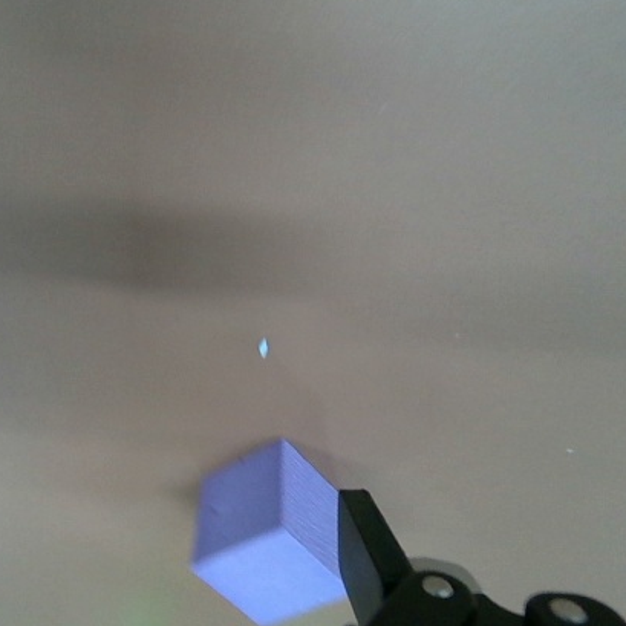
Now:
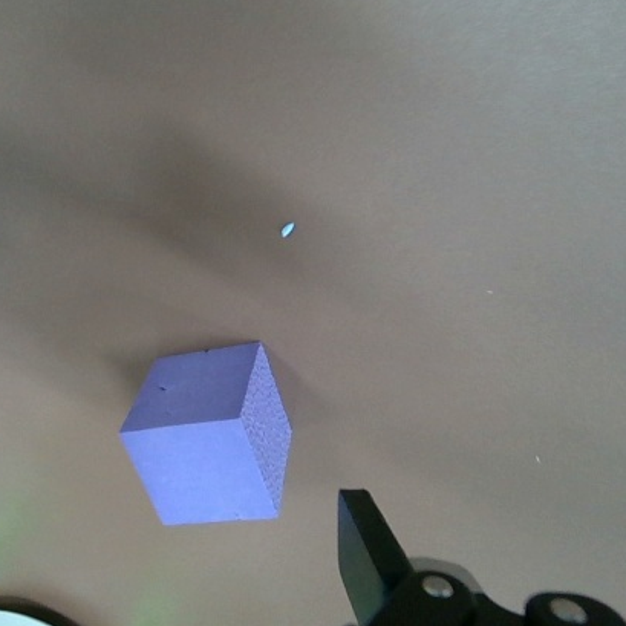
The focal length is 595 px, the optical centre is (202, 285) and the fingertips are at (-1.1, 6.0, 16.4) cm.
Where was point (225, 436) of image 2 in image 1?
[279, 544]
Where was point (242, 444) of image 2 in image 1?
[296, 548]
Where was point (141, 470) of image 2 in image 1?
[223, 590]
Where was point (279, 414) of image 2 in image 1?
[322, 489]
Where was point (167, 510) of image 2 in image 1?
[258, 614]
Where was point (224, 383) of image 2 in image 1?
[263, 494]
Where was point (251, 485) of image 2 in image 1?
[318, 575]
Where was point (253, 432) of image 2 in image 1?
[301, 530]
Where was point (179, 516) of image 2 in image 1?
[270, 615]
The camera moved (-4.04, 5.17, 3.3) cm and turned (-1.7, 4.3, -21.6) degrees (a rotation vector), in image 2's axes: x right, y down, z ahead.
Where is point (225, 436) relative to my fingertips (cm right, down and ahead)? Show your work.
Same point in image 1: (279, 544)
Lens distortion: small
Corrected for the turn = (279, 544) rotated by (1.7, -4.3, 21.6) degrees = (138, 525)
Parallax in y = 525 − 436 = 89 px
Pixels from centre = 525 − 285 = 240 px
Depth = (focal length × move down − pixels from centre × move ahead) ÷ parallax = (595 × 5.17 − 240 × 3.3) ÷ 89 = (3076.15 − 792) ÷ 89 = 2284.15 ÷ 89 = 25.7 cm
Right of the camera = (x − centre x) × depth ÷ focal length = (225 − 202) × 25.7 ÷ 595 = 1.0 cm
Down from the camera = (y − centre y) × depth ÷ focal length = (436 − 285) × 25.7 ÷ 595 = 6.5 cm
Offset = (right, down, depth) − fingertips = (1.0, 6.5, 25.7) − (-1.1, 6.0, 16.4) = (2.1, 0.5, 9.3) cm
If I closed now, would that point be between the fingertips? no
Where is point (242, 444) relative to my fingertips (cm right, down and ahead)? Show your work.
Same point in image 1: (296, 548)
Lens distortion: small
Corrected for the turn = (296, 548) rotated by (1.7, -4.3, 21.6) degrees = (153, 534)
Parallax in y = 534 − 444 = 90 px
Pixels from centre = 534 − 285 = 249 px
Depth = (focal length × move down − pixels from centre × move ahead) ÷ parallax = (595 × 5.17 − 249 × 3.3) ÷ 90 = (3076.15 − 821.7) ÷ 90 = 2254.45 ÷ 90 = 25.0 cm
Right of the camera = (x − centre x) × depth ÷ focal length = (242 − 202) × 25.0 ÷ 595 = 1.7 cm
Down from the camera = (y − centre y) × depth ÷ focal length = (444 − 285) × 25.0 ÷ 595 = 6.7 cm
Offset = (right, down, depth) − fingertips = (1.7, 6.7, 25.0) − (-1.1, 6.0, 16.4) = (2.8, 0.7, 8.6) cm
If I closed now, would that point be between the fingertips? no
